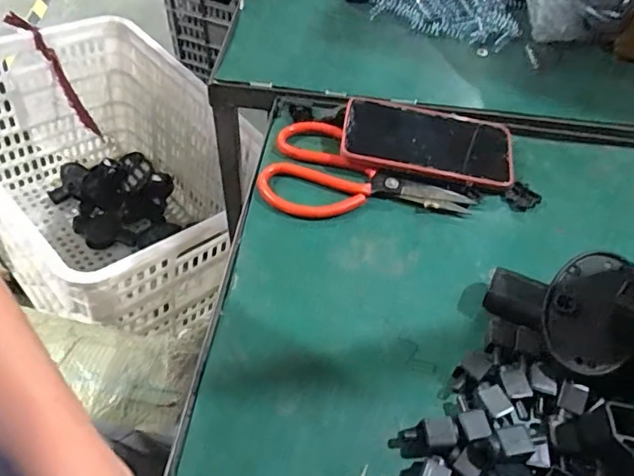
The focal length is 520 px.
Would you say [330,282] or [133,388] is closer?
[330,282]

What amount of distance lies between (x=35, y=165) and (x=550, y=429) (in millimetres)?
1173

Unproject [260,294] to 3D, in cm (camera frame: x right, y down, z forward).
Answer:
(-4.4, 4.4, 40.8)

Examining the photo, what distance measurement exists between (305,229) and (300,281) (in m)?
0.05

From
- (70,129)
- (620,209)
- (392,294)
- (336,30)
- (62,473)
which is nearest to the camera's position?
(62,473)

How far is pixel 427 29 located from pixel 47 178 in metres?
0.96

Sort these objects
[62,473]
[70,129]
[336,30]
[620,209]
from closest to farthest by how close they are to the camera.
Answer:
[62,473], [620,209], [336,30], [70,129]

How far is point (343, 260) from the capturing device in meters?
0.43

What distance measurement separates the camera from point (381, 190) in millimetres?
463

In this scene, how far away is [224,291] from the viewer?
41.7 cm

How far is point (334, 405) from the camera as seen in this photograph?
36.3 centimetres

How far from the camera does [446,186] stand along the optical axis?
0.46 meters

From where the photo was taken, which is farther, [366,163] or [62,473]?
[366,163]

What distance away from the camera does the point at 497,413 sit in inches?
13.35

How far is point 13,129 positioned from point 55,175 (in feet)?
0.57

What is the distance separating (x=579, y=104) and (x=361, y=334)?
339 mm

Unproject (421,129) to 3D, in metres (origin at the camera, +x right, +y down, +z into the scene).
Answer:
(0.096, -0.099, 0.480)

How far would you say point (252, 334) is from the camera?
1.278 ft

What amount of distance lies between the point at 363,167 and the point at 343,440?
23.6 centimetres

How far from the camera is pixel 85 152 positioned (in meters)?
1.23

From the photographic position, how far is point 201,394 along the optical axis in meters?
0.37

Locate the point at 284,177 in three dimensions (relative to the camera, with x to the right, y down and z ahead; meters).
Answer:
(-0.030, -0.055, 0.471)
